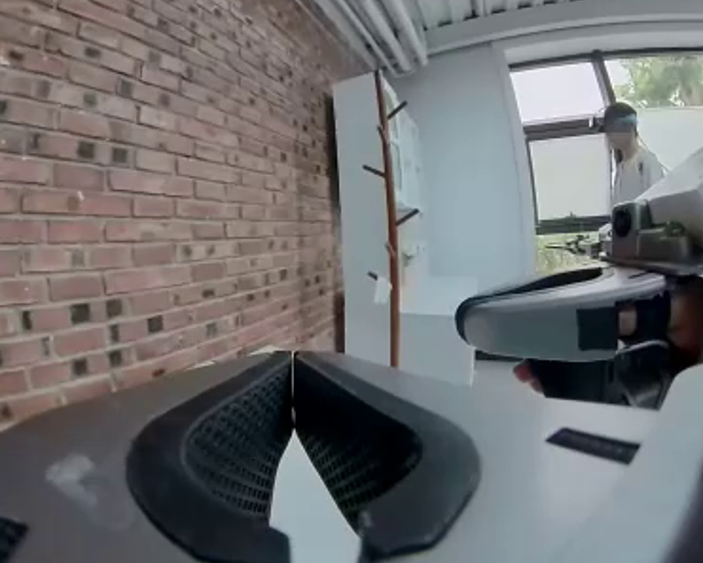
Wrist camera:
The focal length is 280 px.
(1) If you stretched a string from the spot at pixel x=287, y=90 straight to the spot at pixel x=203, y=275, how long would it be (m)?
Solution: 0.861
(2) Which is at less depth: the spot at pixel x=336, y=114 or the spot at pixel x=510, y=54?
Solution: spot at pixel x=336, y=114
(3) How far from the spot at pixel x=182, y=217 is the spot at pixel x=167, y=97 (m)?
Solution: 0.330
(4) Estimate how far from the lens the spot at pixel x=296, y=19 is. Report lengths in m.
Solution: 1.035
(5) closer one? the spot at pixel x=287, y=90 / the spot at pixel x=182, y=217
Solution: spot at pixel x=182, y=217
